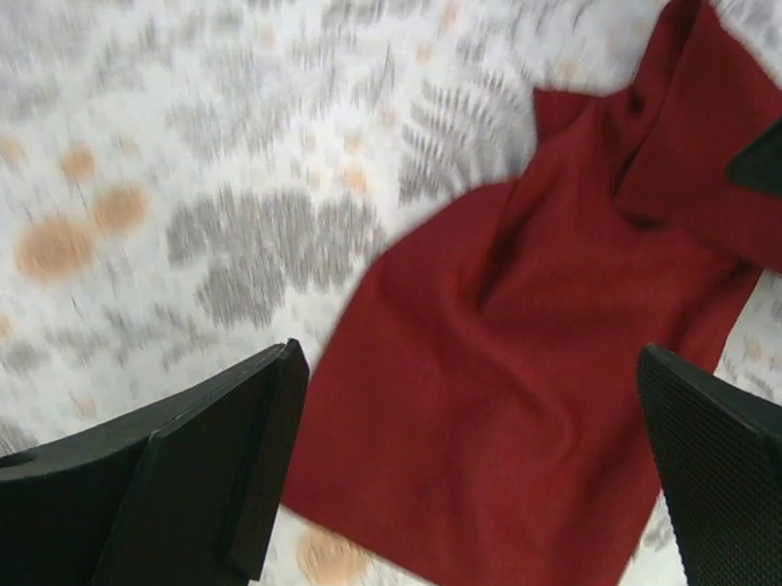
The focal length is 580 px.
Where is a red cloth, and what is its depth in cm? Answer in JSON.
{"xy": [470, 464], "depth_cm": 34.3}
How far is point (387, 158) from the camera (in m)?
0.387
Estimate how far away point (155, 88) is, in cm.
36.7
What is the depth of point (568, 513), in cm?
34.7
